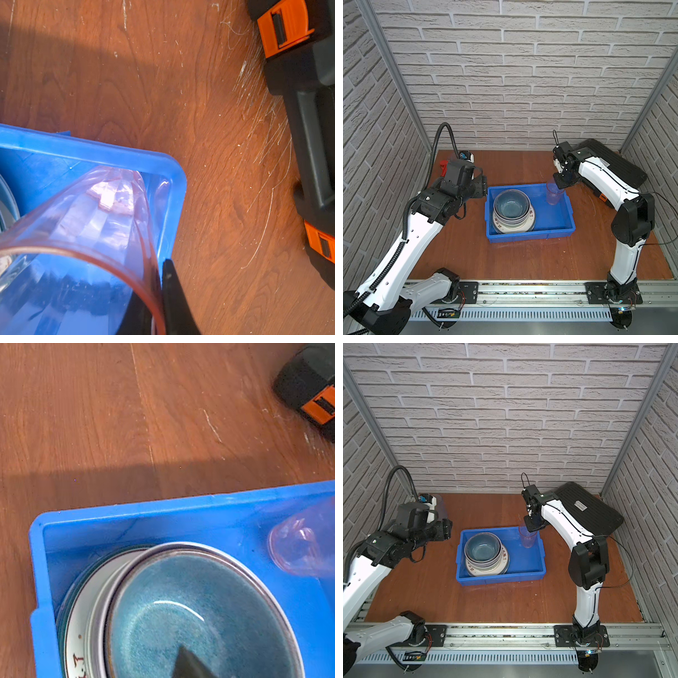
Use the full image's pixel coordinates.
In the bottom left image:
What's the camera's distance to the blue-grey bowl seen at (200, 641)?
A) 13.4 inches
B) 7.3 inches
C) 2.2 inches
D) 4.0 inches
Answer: A) 13.4 inches
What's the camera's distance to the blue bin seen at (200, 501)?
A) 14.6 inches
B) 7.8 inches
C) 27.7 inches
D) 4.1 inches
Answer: A) 14.6 inches
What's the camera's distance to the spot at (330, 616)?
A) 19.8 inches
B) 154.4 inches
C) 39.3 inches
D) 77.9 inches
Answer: A) 19.8 inches
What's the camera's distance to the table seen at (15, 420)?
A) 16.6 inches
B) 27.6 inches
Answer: A) 16.6 inches
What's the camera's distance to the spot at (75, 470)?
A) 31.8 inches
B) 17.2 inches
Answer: B) 17.2 inches
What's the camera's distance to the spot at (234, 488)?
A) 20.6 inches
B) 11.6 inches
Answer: A) 20.6 inches
